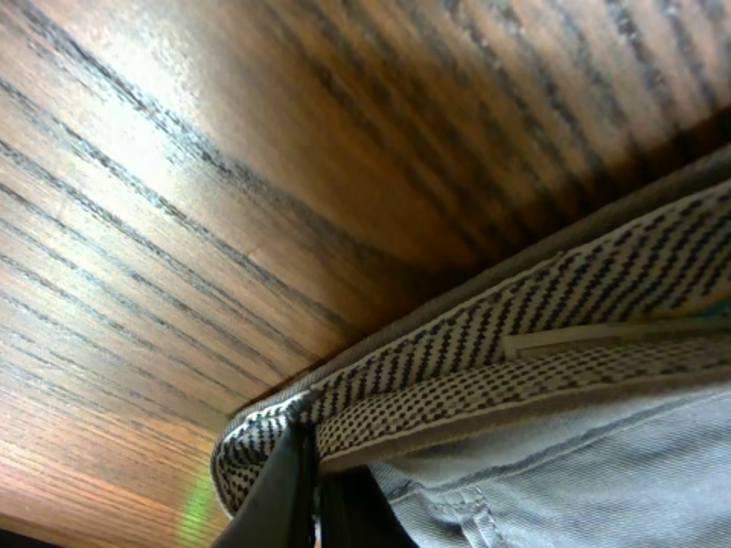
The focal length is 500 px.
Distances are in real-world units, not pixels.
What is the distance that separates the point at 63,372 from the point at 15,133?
5.4 cm

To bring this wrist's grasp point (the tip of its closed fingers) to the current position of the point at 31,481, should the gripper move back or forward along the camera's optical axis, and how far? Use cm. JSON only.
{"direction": "forward", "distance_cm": 3.8}

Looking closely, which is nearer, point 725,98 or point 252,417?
point 725,98

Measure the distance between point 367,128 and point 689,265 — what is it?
4.4 centimetres

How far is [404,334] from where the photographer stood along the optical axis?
7.3cm

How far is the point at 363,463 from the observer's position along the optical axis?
7.6 cm

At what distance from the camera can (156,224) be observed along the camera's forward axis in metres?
0.062

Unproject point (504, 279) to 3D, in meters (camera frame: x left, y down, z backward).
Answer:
(-0.018, 0.001, -0.066)

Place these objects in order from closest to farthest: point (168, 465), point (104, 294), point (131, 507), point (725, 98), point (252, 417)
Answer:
1. point (725, 98)
2. point (104, 294)
3. point (252, 417)
4. point (168, 465)
5. point (131, 507)

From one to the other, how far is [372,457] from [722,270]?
53 millimetres

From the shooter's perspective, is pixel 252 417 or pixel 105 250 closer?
pixel 105 250

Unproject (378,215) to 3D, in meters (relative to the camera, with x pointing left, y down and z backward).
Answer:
(-0.001, -0.007, -0.061)

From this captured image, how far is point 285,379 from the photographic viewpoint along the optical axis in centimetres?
8.7

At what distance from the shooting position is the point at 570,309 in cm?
7.0

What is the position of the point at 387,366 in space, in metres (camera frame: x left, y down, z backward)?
(-0.003, 0.015, -0.079)

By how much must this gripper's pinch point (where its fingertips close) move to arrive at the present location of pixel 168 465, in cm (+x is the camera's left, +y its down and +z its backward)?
(3.9, 1.3, -2.3)

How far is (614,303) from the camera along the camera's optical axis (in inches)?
2.73

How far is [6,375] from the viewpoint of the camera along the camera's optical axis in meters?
0.091

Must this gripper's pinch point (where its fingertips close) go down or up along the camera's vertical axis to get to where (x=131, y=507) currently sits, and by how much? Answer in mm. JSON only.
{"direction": "down", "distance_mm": 37}

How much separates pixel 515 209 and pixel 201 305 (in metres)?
0.046

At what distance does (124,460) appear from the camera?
11.8cm

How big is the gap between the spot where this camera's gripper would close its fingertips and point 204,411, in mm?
24

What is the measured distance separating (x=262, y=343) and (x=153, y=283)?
20 mm

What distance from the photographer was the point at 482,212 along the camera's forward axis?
60mm

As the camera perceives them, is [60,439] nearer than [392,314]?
No

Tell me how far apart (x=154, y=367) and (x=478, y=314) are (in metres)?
0.058

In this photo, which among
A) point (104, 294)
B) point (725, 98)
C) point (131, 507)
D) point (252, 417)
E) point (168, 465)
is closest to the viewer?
point (725, 98)
